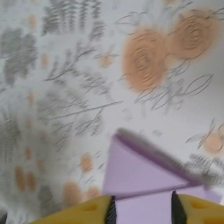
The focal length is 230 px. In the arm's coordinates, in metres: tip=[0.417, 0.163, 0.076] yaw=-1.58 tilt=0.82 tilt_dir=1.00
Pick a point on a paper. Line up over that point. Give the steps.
Paper: at (140, 173)
Where the gripper would land: (214, 170)
Error right in the image ~ -0.062 m
Error up in the image ~ -0.014 m
Image right, in the arm's axes = (cos(yaw), sin(yaw)) = (cos(-1.58), sin(-1.58)) = (-0.009, -1.000)
Image up, in the arm's axes = (-sin(yaw), cos(yaw)) = (1.000, -0.009)
Move = error right * image right + error up * image up = -0.062 * (-0.009, -1.000) + (-0.014) * (1.000, -0.009) = (-0.013, 0.062) m
New position = tip + move = (0.417, 0.163) + (-0.013, 0.062) = (0.404, 0.225) m
Distance to move = sqrt((-0.013)**2 + 0.062**2) = 0.063 m
Lined up to begin with (within 0.02 m)? 0.063 >= 0.02, so no
